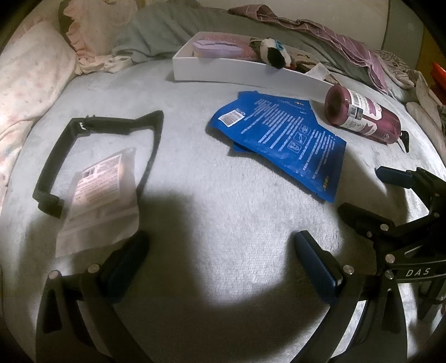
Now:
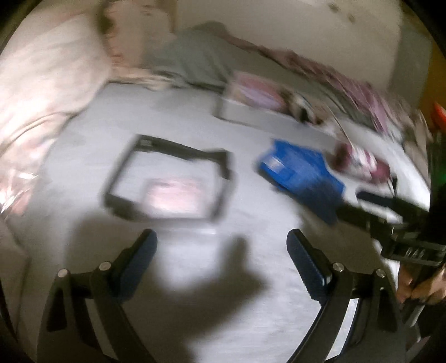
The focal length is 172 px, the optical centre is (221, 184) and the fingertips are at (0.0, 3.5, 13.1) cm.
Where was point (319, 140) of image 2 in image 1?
[303, 86]
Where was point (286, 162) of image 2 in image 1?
[251, 114]
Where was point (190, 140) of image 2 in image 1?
[130, 110]
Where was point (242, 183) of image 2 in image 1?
[184, 149]
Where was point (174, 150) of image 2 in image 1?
[109, 126]
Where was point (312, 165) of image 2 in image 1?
[295, 117]
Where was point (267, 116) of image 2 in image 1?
[228, 65]
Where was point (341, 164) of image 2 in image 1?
[336, 115]
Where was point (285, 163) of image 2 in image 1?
[250, 115]
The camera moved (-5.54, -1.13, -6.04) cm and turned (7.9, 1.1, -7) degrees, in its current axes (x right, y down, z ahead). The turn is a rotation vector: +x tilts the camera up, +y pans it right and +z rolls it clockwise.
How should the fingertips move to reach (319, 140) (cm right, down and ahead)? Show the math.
Same point in image 1: (303, 86)
Lens distortion: significant, but it mostly cancels in the depth
Corrected for the turn = (303, 86) rotated by (-7.9, -1.1, 7) degrees = (303, 125)
Shift in x = 303 - 319 = -16 px
Pixels from centre = 303 - 221 = 82 px
Depth = (focal length * move right - pixels from centre * move ahead) / shift = (172 * (-5.54) - 82 * (-6.04)) / (-16) = (-952.88 - (-495.28)) / (-16) = -457.6 / (-16) = 28.6 cm
Right of the camera: about 19.1 cm
Down from the camera: about -8.6 cm
From the fingertips = (right, down, depth) - fingertips = (19.1, -8.6, 28.6) - (0.0, 3.5, 13.1) = (19.1, -12.1, 15.5) cm
Between the fingers? no
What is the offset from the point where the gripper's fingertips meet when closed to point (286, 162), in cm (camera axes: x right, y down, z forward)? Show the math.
Same point in image 1: (251, 114)
Lens distortion: small
Corrected for the turn = (251, 114) rotated by (-7.9, -1.1, 7) degrees = (253, 144)
Shift in x = 253 - 286 = -33 px
Pixels from centre = 253 - 221 = 32 px
Depth = (focal length * move right - pixels from centre * move ahead) / shift = (172 * (-5.54) - 32 * (-6.04)) / (-33) = (-952.88 - (-193.28)) / (-33) = -759.6 / (-33) = 23.0 cm
Right of the camera: about 9.2 cm
Down from the camera: about -3.1 cm
From the fingertips = (right, down, depth) - fingertips = (9.2, -3.1, 23.0) - (0.0, 3.5, 13.1) = (9.2, -6.6, 9.9) cm
Between the fingers? no
